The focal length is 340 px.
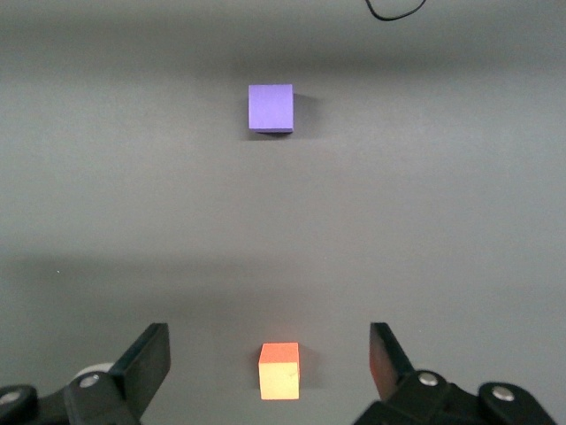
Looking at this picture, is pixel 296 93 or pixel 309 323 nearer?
pixel 296 93

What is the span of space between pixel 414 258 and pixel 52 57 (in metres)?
0.664

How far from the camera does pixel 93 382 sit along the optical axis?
0.346ft

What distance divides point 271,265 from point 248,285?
0.177 feet

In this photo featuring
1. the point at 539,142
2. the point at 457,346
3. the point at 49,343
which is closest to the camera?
the point at 539,142

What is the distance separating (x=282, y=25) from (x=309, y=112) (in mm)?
137

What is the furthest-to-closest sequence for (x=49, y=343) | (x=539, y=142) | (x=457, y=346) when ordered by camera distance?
(x=49, y=343)
(x=457, y=346)
(x=539, y=142)

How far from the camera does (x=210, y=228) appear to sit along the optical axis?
1.852ft

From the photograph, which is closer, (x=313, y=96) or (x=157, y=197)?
(x=313, y=96)

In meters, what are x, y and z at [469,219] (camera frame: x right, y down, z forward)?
(0.290, 0.008, 0.537)

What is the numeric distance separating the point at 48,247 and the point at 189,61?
398 millimetres

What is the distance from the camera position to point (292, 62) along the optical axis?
521 millimetres

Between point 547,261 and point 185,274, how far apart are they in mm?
588

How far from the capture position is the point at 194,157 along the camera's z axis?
0.550 m

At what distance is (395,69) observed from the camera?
0.514m

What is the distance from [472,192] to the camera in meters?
0.531

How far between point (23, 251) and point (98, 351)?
21.9 centimetres

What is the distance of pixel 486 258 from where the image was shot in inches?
21.41

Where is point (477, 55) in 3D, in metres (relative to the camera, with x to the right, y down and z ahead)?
(0.285, -0.236, 0.504)

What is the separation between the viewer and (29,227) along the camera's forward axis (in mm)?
584

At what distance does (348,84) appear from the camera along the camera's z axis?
52.1 centimetres

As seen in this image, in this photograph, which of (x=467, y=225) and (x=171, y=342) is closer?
(x=467, y=225)

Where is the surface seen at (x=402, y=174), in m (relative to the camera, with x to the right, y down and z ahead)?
(0.184, -0.061, 0.534)
